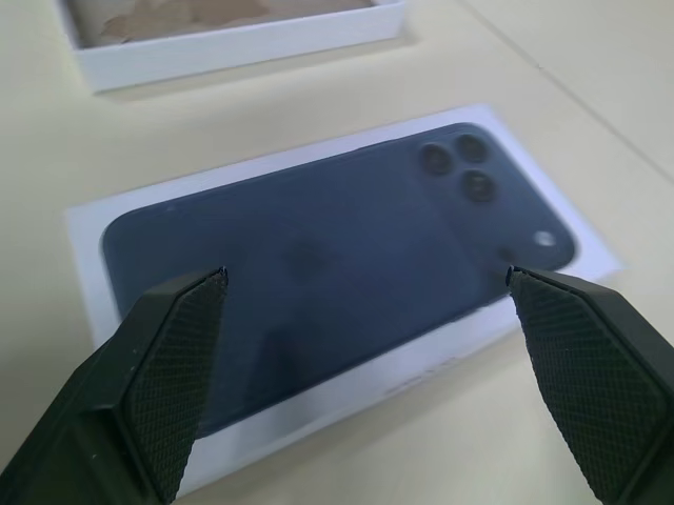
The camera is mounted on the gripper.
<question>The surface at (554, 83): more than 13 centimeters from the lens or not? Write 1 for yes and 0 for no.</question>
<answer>1</answer>
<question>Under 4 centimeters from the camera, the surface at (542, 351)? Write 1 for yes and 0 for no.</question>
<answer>0</answer>
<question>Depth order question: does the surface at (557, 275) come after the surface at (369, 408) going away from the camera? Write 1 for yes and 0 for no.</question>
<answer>0</answer>
